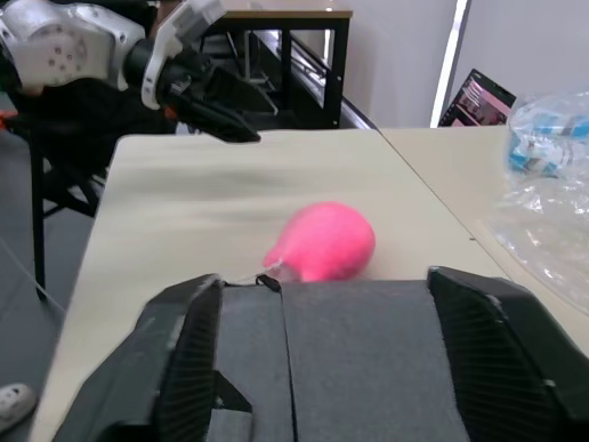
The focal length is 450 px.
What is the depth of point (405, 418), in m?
0.231
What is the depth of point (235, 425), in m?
0.223
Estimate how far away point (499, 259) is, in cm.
43.0
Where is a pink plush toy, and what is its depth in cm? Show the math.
Location: (324, 243)
Endpoints: (277, 242), (374, 242)
Size in the image = 374 − 277 = 97 px
Physical size ≈ 8.1 cm
Depth = focal length × physical size ÷ size in the image = 450 × 8.1 ÷ 97 = 37.6 cm
